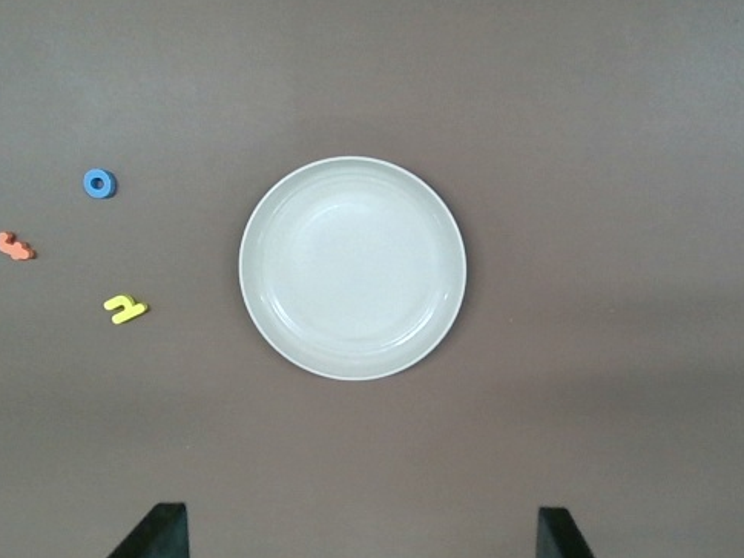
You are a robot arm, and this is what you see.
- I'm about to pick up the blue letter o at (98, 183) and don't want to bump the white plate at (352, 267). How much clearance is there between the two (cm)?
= 12.4
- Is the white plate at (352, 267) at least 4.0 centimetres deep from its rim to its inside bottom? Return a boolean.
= false
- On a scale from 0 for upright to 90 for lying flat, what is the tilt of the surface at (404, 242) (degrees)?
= 87
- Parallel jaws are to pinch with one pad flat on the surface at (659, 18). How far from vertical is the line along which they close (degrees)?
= 0
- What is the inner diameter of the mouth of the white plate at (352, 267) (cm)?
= 18.7
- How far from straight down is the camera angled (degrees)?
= 11
